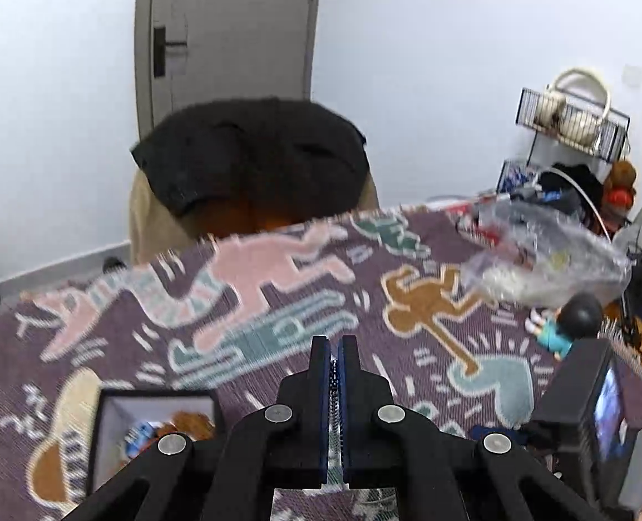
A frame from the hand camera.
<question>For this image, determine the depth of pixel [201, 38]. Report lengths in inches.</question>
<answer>48 inches.</answer>
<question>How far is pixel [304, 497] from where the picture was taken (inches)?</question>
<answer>9 inches.</answer>
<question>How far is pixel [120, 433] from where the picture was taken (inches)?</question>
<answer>9 inches.</answer>
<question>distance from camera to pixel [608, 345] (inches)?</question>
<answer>7 inches.</answer>
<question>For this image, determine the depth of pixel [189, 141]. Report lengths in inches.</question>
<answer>22 inches.</answer>
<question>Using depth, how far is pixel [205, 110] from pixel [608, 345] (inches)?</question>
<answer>28 inches.</answer>
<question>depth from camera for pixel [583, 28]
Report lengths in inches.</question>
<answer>20 inches.</answer>
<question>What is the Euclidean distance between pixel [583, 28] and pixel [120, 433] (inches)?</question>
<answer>45 inches.</answer>
